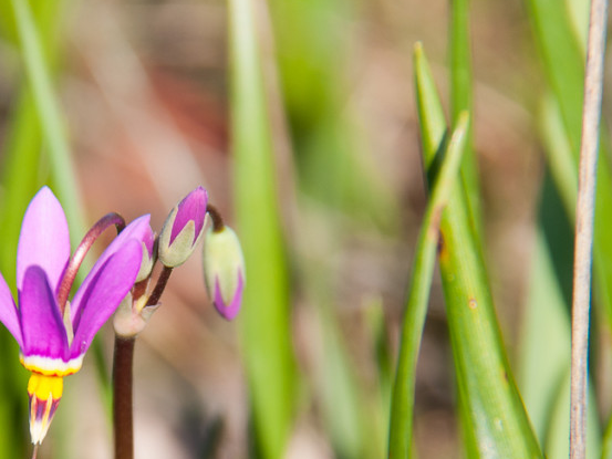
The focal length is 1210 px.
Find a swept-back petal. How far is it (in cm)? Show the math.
Location: (110, 282)
Edges: (71, 352), (147, 215)
Span in the image = sqrt((147 - 71)^2 + (352 - 215)^2) = 157 px
Physical span: about 1.5 cm
Distance from the camera = focal length * physical span / span in the image = 1210 * 1.5 / 157 = 11.6 cm
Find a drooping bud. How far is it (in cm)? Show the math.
Location: (224, 271)
Edges: (220, 227), (228, 320)
Span in the image = sqrt((228 - 220)^2 + (320 - 227)^2) = 93 px
Physical span: about 1.1 cm
Distance from the camera = focal length * physical span / span in the image = 1210 * 1.1 / 93 = 14.3 cm
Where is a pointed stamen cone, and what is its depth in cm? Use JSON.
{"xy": [42, 404], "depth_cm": 13.5}
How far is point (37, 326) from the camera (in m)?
0.119
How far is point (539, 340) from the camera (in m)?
0.163
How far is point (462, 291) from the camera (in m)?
0.118
